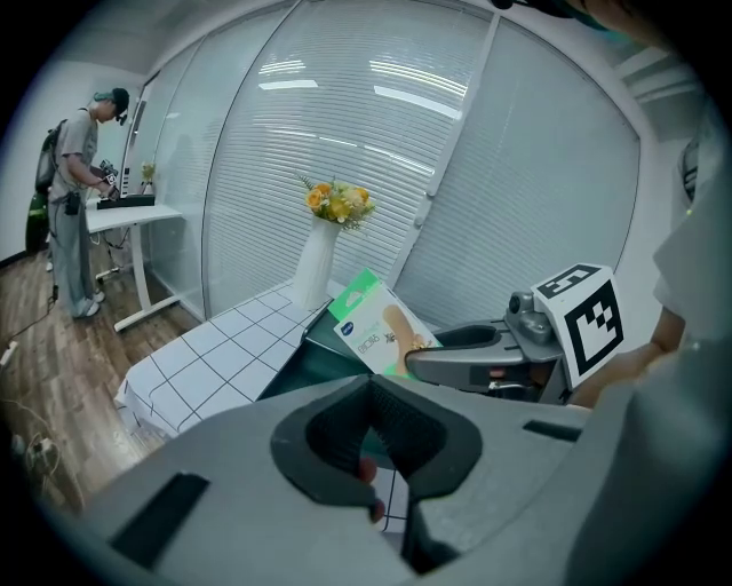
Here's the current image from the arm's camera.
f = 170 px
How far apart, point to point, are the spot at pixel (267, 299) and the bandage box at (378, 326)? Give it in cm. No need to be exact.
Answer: The distance is about 37 cm.
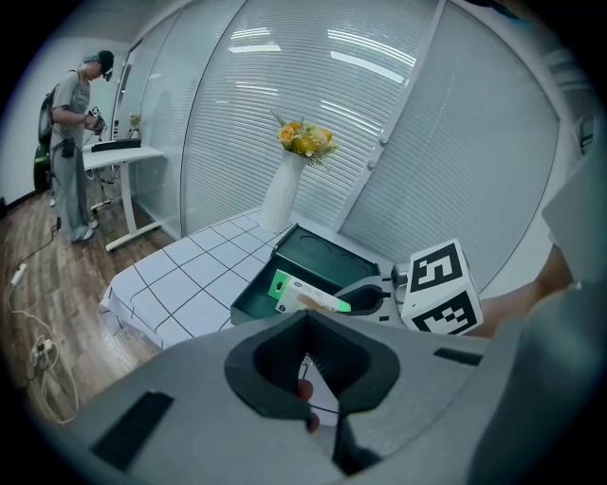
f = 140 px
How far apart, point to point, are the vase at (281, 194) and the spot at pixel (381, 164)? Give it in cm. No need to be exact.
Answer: The distance is about 44 cm.
